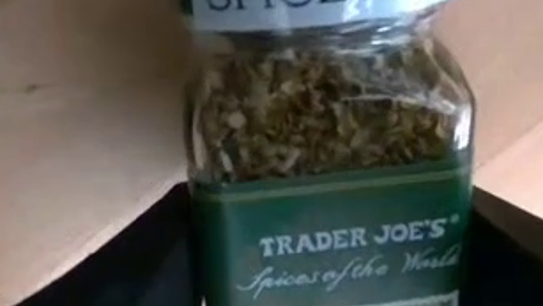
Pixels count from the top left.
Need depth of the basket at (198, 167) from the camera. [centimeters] No basket in view
Give me the depth of the spot at pixel (289, 181). [centimeters] 8.3
Where in the image can you see the green-lidded oregano jar? (328, 137)
